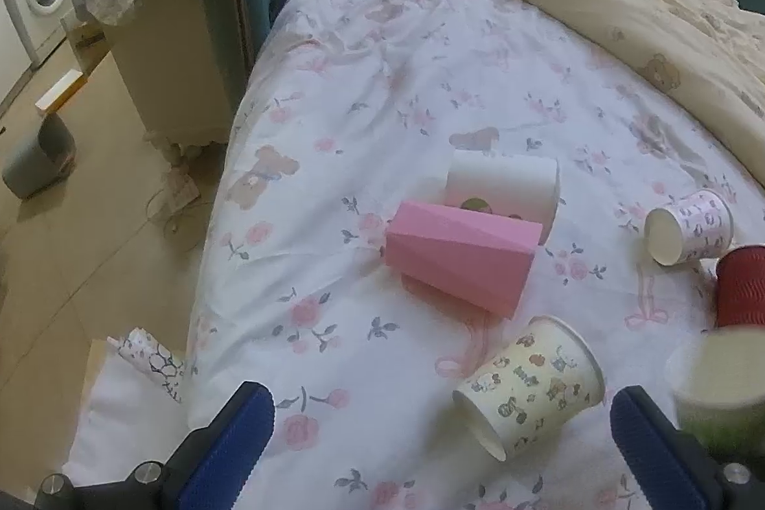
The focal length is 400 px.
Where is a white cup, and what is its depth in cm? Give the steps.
Pixel: (504, 185)
Endpoints: (447, 175), (558, 204)
Size in the image = √((558 - 447)² + (204 - 175)²) = 115 px
Actual size ≈ 8.2 cm
Distance from the camera = focal length · actual size / size in the image = 400 · 8.2 / 115 = 28.5 cm
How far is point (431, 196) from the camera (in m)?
0.329
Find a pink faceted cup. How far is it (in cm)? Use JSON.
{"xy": [462, 266], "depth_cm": 25.0}
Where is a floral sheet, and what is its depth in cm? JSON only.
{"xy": [374, 312], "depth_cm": 26.7}
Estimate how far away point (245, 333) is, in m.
0.230
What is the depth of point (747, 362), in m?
0.148
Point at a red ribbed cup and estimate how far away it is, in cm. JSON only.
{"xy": [753, 292], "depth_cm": 27.3}
